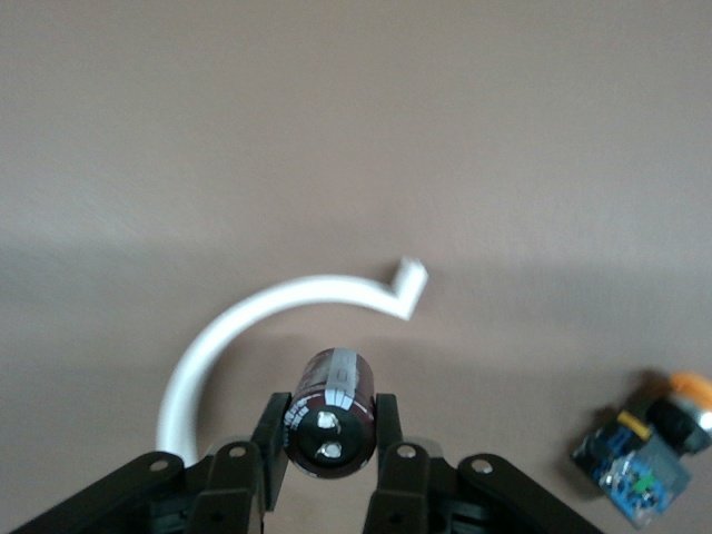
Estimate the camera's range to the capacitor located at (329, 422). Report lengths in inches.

About 5.2 in

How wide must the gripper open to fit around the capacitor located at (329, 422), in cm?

About 2.7 cm

